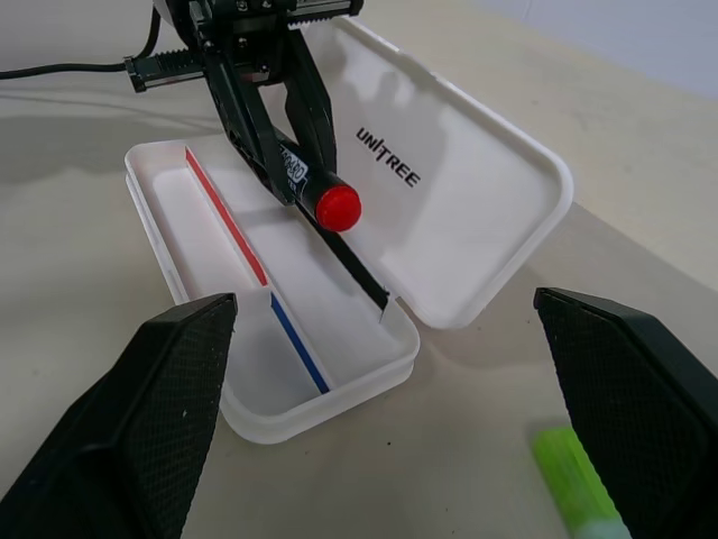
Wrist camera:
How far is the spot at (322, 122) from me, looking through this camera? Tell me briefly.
The z-distance from the camera to the spot at (322, 122) is 0.202 meters.
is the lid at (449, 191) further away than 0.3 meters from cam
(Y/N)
N
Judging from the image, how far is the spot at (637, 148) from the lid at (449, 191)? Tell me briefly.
The distance of the spot at (637, 148) from the lid at (449, 191) is about 0.340 meters.
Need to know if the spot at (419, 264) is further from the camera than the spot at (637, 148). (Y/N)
N
